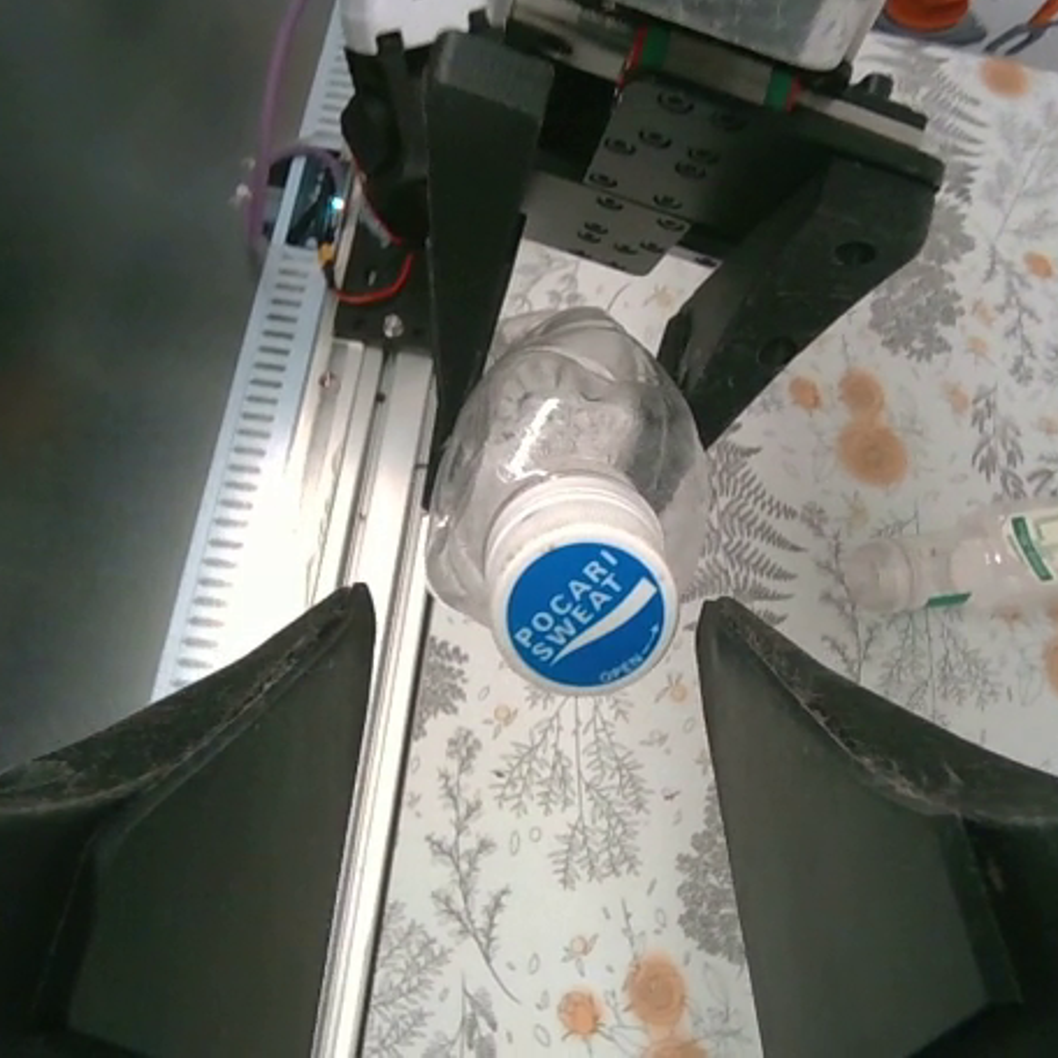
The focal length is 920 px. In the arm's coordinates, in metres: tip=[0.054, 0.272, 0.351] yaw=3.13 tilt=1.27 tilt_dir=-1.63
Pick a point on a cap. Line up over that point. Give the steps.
Cap: at (583, 599)
Spot straight below the gripper: (534, 614)
Gap right in the picture: about 0.005 m
Gap up in the picture: about -0.001 m
Picture right, in the arm's axes = (cos(yaw), sin(yaw)) = (cos(3.13), sin(3.13)) = (-1.000, 0.012)
Picture up, in the arm's axes = (-sin(yaw), cos(yaw)) = (-0.012, -1.000)
Move = gap right * picture right + gap up * picture up = 0.005 * (-1.000, 0.012) + (-0.001) * (-0.012, -1.000) = (-0.005, 0.001) m
Target = tip + move = (0.054, 0.272) + (-0.005, 0.001) = (0.049, 0.273) m
Length of the move = sqrt((-0.005)^2 + 0.001^2) = 0.005 m
Lined up before moving (within 0.02 m)? 0.005 < 0.02, so yes
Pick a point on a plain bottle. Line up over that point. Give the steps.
Plain bottle: at (574, 488)
Spot straight below the gripper: (534, 614)
Gap right in the picture: about 0.006 m
Gap up in the picture: about 0.021 m
Picture right, in the arm's axes = (cos(yaw), sin(yaw)) = (cos(3.13), sin(3.13)) = (-1.000, 0.012)
Picture up, in the arm's axes = (-sin(yaw), cos(yaw)) = (-0.012, -1.000)
Move = gap right * picture right + gap up * picture up = 0.006 * (-1.000, 0.012) + 0.021 * (-0.012, -1.000) = (-0.006, -0.021) m
Target = tip + move = (0.054, 0.272) + (-0.006, -0.021) = (0.048, 0.251) m
Length of the move = sqrt((-0.006)^2 + (-0.021)^2) = 0.022 m
Lined up before moving (within 0.02 m)? 0.022 >= 0.02, so no
